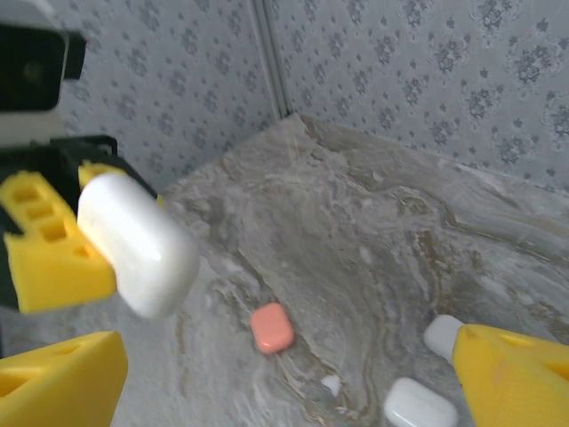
Is it an upward or downward move in the gripper's image to point at the spare white case at (415, 405)?
Answer:
down
What distance lies between the small orange-pink case at (271, 326) and the tips of the gripper in inches?
Answer:
12.7 inches
How big is the sideways gap from the hand to the spare white case at (415, 405), and which way in inches?
Answer:
right by 4.6 inches
how far ahead of the gripper tips is the spare white case at (415, 405) along its axis
Answer in inches.
Answer:
5.4 inches
